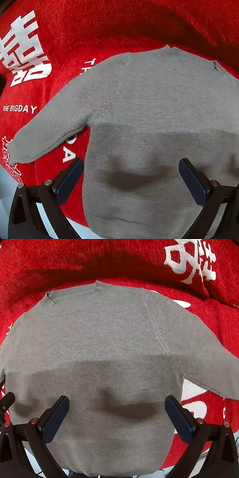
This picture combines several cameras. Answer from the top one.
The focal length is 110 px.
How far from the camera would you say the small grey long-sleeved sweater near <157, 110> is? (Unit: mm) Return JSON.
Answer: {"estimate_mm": 180}
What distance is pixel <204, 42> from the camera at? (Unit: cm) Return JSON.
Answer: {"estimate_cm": 16}
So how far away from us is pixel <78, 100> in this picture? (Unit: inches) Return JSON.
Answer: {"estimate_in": 8}
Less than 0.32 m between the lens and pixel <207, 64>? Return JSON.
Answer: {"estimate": true}
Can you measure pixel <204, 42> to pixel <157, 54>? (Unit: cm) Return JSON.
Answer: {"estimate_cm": 12}
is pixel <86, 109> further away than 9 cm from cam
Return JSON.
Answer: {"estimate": true}
